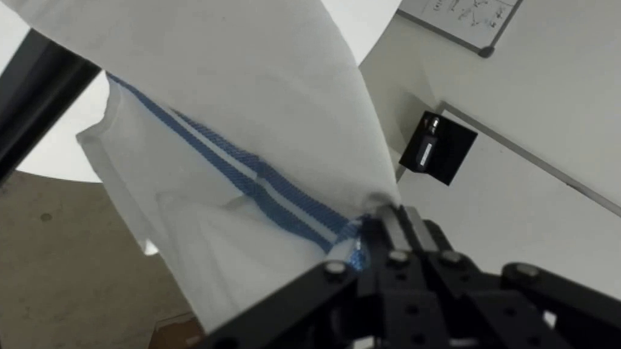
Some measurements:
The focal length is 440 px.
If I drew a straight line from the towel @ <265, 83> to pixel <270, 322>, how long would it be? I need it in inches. 4.3 in.
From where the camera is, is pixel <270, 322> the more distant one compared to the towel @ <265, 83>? No.
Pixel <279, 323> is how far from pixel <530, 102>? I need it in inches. 55.5 in.
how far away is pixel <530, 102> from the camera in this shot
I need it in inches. 52.0 in.
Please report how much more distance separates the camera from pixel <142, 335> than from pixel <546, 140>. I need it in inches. 36.1 in.
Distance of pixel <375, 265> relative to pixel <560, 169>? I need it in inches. 51.8 in.
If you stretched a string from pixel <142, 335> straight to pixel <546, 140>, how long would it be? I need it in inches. 78.4 in.
